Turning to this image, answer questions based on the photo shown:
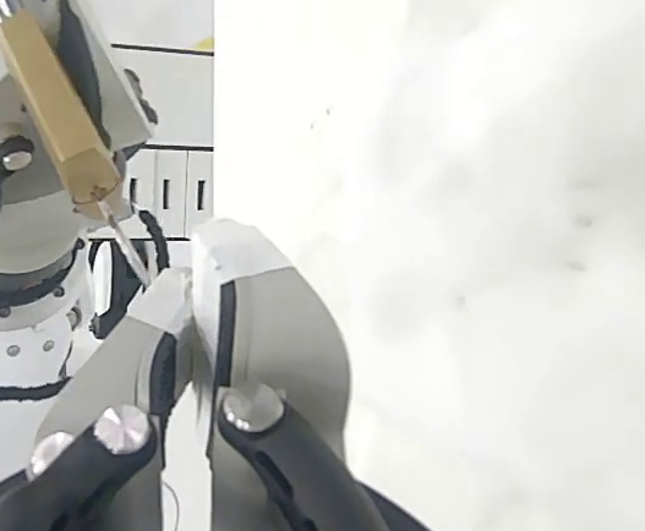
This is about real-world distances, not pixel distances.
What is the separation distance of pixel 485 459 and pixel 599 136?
0.147 metres

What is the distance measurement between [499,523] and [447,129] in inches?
7.14

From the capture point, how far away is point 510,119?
0.887 feet

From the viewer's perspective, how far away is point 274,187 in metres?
0.469

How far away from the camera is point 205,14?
103.21 inches

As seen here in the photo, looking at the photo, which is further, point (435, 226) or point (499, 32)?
point (435, 226)

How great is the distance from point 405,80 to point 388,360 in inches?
6.01

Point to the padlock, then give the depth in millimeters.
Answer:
[54, 108], 99 millimeters

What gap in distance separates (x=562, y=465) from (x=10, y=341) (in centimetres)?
23.6

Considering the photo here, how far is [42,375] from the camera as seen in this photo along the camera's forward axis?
0.272 meters

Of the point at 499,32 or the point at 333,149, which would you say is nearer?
the point at 499,32

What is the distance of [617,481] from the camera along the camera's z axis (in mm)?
238

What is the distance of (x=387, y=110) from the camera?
1.119 ft

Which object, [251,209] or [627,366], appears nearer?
[627,366]

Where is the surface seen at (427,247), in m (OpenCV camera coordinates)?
(0.053, -0.010, 0.319)

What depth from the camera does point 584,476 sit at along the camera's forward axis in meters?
0.249

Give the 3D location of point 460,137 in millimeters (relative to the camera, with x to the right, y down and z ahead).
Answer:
(63, -60, 296)

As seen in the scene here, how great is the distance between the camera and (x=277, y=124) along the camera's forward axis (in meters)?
0.459
